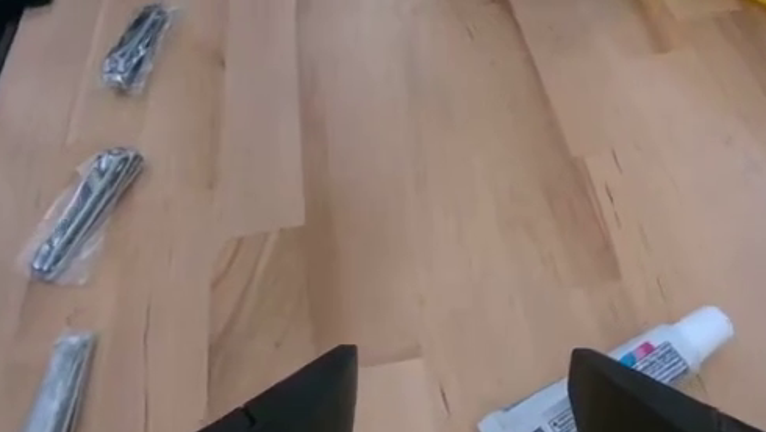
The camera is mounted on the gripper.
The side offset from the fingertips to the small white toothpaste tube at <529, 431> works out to 2.7 cm to the right.
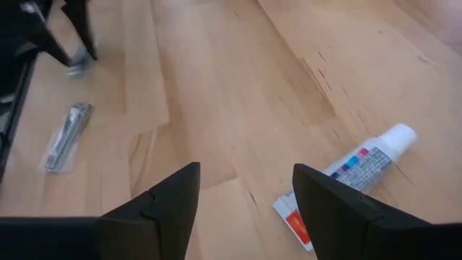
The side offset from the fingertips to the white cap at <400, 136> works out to 10.1 cm to the right.
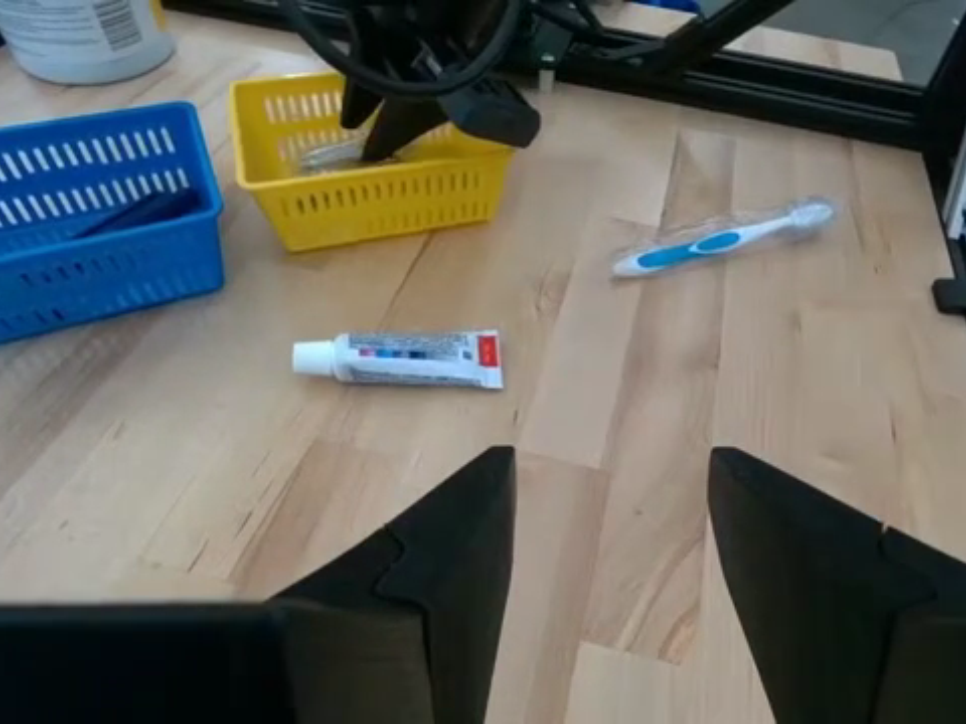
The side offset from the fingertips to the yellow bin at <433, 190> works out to 8.2 cm to the left.
